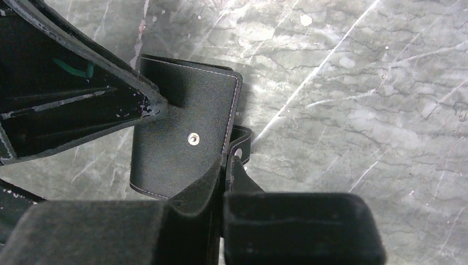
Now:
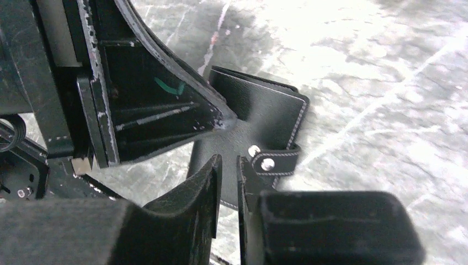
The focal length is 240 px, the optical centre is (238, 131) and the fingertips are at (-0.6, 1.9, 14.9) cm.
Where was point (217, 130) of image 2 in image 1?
[146, 116]
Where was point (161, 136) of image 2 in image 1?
[77, 127]
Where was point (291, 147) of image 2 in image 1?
[230, 130]
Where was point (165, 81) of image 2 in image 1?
[69, 63]
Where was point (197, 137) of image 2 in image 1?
[123, 126]
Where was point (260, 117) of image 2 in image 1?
[196, 101]
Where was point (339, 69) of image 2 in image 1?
[269, 43]
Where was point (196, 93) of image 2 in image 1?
[110, 75]
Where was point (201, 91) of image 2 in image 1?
[116, 72]
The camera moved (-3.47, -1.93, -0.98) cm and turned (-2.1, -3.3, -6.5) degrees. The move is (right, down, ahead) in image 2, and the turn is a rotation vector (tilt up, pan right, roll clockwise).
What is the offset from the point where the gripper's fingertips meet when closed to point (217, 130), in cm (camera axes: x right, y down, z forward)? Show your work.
Same point in image 1: (146, 116)
Lens distortion: small
Without the rotation = (146, 116) rotated by (2.1, 3.3, 6.5) degrees = (164, 98)
Disparity in x = 164 - 217 = -53 px
Pixels from centre = 164 - 238 = -74 px
Depth = (focal length * move right - pixels from centre * move ahead) / disparity = (240 * (-3.47) - (-74) * (-0.98)) / (-53) = (-832.8 - 72.52) / (-53) = -905.32 / (-53) = 17.1 cm
Right of the camera = (x - centre x) * depth / focal length = (217 - 238) * 17.1 / 240 = -1.5 cm
Down from the camera = (y - centre y) * depth / focal length = (130 - 131) * 17.1 / 240 = -0.1 cm
Offset = (right, down, depth) - fingertips = (-1.5, -0.1, 17.1) - (-0.6, 1.9, 14.9) = (-0.9, -2.0, 2.2) cm
Would the fingertips close on that exact spot? no
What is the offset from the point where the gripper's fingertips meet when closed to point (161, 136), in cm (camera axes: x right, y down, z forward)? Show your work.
Same point in image 1: (77, 127)
Lens distortion: small
Without the rotation = (77, 127) rotated by (2.1, 3.3, 6.5) degrees = (98, 102)
Disparity in x = 98 - 161 = -63 px
Pixels from centre = 98 - 238 = -140 px
Depth = (focal length * move right - pixels from centre * move ahead) / disparity = (240 * (-3.47) - (-140) * (-0.98)) / (-63) = (-832.8 - 137.2) / (-63) = -970 / (-63) = 15.4 cm
Right of the camera = (x - centre x) * depth / focal length = (161 - 238) * 15.4 / 240 = -4.9 cm
Down from the camera = (y - centre y) * depth / focal length = (136 - 131) * 15.4 / 240 = 0.3 cm
Offset = (right, down, depth) - fingertips = (-4.9, 0.3, 15.4) - (-0.6, 1.9, 14.9) = (-4.3, -1.6, 0.5) cm
Would the fingertips close on that exact spot? maybe
